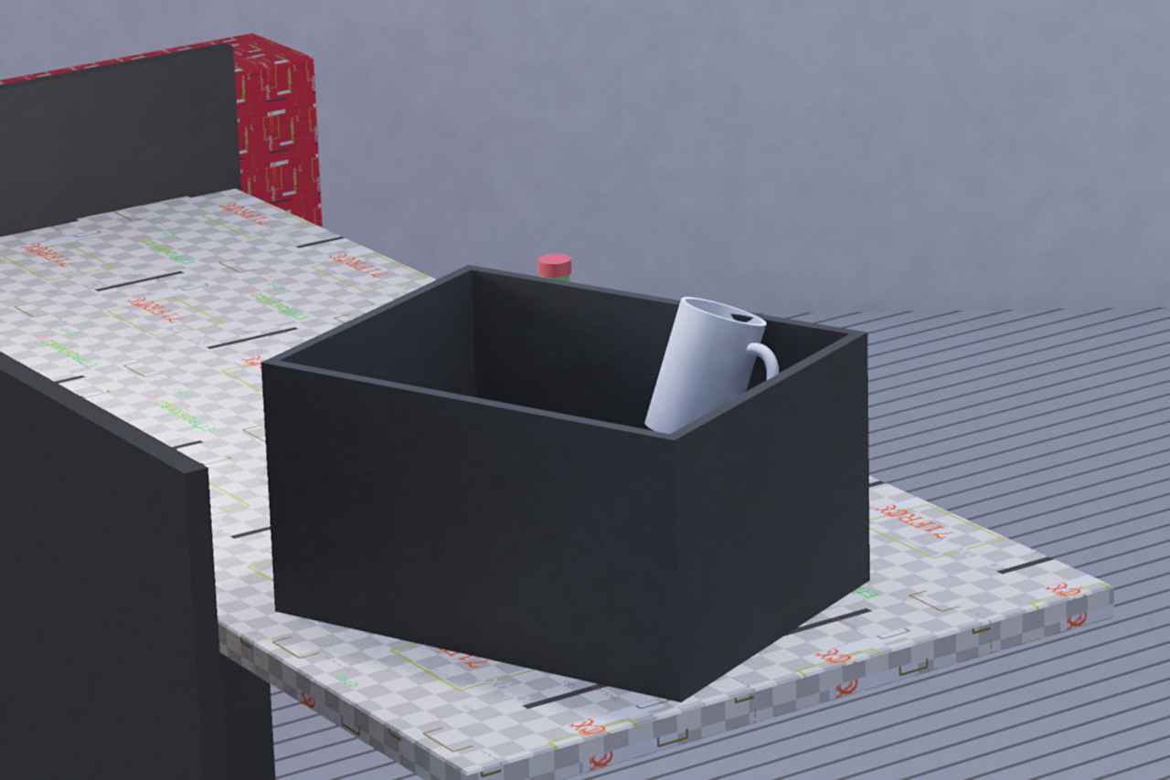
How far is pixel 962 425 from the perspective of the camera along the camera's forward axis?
677.9cm

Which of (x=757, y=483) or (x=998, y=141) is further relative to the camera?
(x=998, y=141)

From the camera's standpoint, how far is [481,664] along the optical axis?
365.0cm

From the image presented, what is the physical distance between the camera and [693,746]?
18.611 ft

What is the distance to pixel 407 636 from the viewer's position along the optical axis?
369.9 cm

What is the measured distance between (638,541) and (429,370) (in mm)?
417

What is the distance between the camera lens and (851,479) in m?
3.742

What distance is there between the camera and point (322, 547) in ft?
12.212

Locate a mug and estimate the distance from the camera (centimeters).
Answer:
(706,363), 372.2 centimeters

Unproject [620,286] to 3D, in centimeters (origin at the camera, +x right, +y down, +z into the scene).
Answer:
(5.7, -16.8, 731.5)

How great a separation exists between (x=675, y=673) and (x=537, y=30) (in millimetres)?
3714

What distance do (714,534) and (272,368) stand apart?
0.402m

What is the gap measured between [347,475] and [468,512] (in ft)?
0.392

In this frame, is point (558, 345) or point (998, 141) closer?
point (558, 345)

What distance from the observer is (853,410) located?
3.726 metres

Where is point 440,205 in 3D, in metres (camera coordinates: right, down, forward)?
(-0.234, -0.298, 7.283)

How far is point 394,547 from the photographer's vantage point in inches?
144.85

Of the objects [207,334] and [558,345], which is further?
[207,334]
